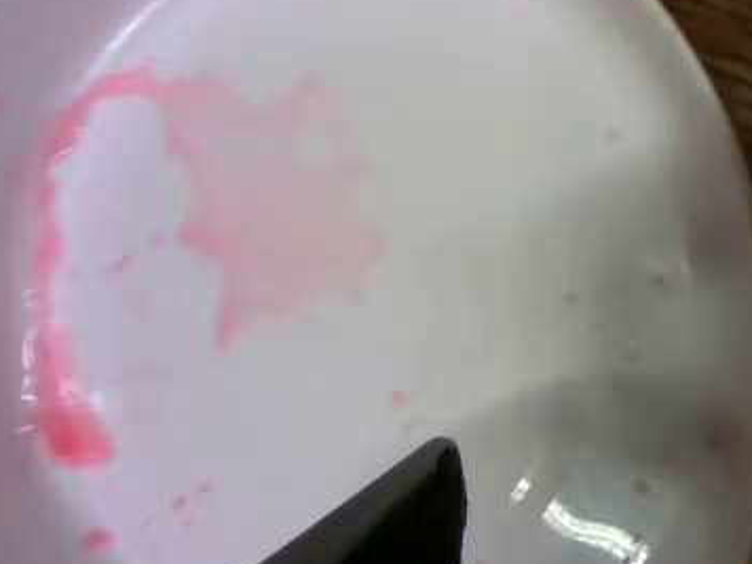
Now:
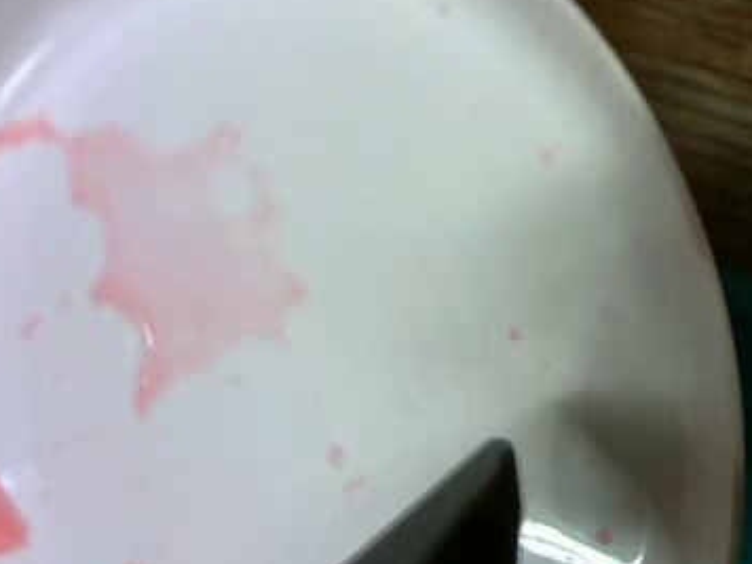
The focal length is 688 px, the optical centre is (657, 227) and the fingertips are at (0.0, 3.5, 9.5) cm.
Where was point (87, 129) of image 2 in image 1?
[183, 78]
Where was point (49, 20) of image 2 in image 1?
out of view
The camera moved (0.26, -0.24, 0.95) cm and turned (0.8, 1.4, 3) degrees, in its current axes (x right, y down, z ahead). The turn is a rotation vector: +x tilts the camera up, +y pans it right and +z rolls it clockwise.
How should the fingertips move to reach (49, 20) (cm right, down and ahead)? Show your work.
Same point in image 1: out of view, so can't triangulate
Depth by eye ≈ 13.4 cm
Right of the camera ≈ -12.0 cm
Down from the camera ≈ -4.1 cm
From the fingertips = (right, down, depth) - fingertips = (-12.0, -4.1, 13.4) - (0.0, 3.5, 9.5) = (-12.0, -7.6, 3.9) cm
If I closed now, would that point be between the fingertips? no
